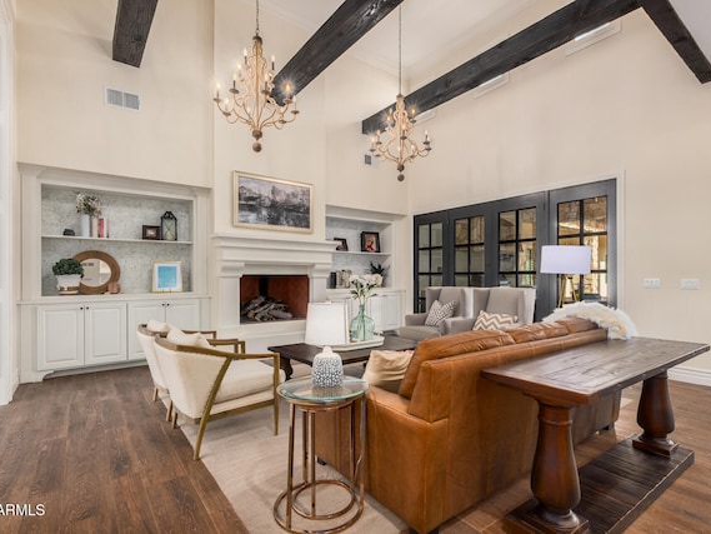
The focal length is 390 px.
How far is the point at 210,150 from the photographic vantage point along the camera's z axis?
5258 mm

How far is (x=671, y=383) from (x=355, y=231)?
204 inches

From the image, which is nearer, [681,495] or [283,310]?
[681,495]

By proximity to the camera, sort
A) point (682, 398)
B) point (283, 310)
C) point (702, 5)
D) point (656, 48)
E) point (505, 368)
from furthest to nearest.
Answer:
1. point (283, 310)
2. point (656, 48)
3. point (682, 398)
4. point (702, 5)
5. point (505, 368)

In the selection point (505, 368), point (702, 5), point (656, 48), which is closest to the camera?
point (505, 368)

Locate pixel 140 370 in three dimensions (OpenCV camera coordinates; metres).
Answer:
(-2.64, 1.28, 4.75)

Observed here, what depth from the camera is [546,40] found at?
13.6 ft

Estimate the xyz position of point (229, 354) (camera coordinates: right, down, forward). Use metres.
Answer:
(-0.80, 0.56, 2.46)

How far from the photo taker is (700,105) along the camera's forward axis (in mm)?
3997

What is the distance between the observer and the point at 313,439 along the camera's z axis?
1912 mm

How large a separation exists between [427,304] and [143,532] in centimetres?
466

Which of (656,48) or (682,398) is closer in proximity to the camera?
(682,398)

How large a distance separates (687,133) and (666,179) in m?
0.49

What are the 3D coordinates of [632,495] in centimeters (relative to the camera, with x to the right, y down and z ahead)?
(142, 117, 197)

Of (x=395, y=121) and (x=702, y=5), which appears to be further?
(x=395, y=121)

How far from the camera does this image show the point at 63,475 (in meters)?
2.25

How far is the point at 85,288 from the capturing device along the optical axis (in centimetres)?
478

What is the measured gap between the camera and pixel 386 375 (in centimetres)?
203

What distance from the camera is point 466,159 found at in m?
6.30

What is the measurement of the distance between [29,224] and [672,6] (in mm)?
6356

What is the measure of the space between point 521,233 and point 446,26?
11.2 ft

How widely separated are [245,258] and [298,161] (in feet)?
5.62

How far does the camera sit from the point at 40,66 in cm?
423
